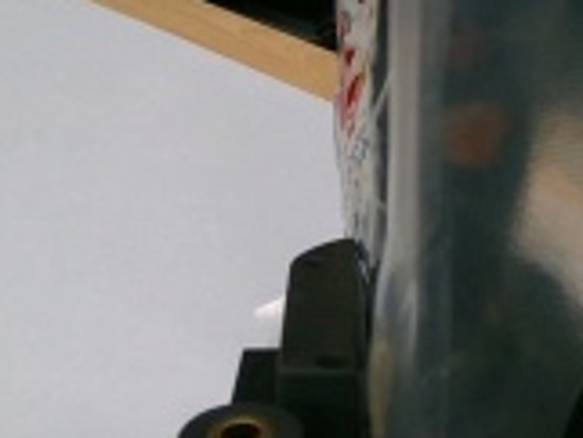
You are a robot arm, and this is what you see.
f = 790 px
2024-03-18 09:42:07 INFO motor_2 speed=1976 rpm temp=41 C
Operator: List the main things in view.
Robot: Black gripper part, shiny see-through object, pale surface, light brown strip
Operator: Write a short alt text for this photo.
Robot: A blurry close-up of a black gripper part against a shiny, see-through object, with a pale surface to the left.
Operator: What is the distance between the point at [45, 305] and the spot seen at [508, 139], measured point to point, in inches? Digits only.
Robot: 13.7
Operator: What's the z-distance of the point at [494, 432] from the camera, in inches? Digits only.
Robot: 2.7
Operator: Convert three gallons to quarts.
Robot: Three gallons is equal to 12 quarts.
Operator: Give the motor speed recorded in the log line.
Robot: The recorded motor speed is 1976 rpm.
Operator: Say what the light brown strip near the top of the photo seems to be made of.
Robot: It seems to be made of wood.
